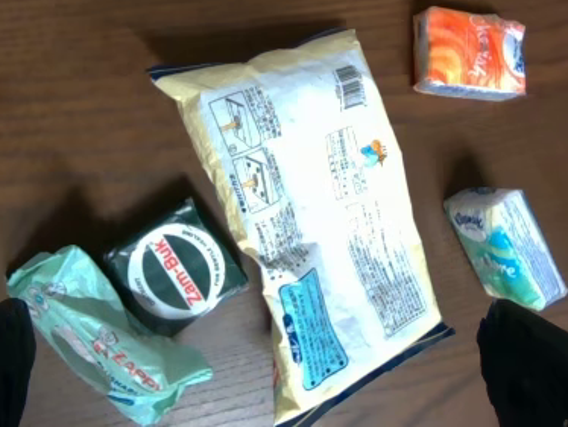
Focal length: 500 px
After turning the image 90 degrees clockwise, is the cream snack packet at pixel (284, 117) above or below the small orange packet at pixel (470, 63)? above
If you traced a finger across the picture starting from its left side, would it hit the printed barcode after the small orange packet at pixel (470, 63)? no
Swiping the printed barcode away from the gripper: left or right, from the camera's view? right
